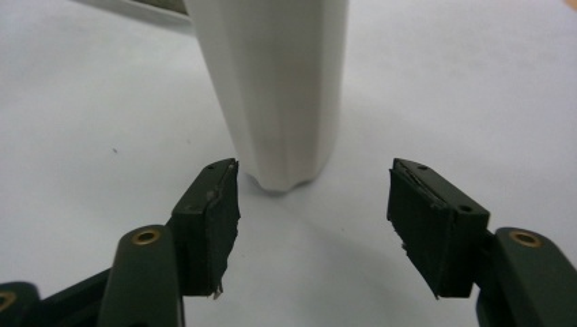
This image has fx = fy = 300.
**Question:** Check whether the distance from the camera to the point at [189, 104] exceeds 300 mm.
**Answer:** No.

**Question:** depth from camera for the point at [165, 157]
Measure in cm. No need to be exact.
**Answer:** Estimated at 17 cm.

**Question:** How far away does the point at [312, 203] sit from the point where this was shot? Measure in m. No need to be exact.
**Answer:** 0.15 m.

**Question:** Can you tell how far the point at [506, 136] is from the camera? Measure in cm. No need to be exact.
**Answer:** Maybe 17 cm.

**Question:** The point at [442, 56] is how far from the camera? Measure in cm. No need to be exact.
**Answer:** Its depth is about 20 cm.

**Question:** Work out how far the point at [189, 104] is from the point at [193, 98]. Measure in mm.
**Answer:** About 5 mm, straight-line.

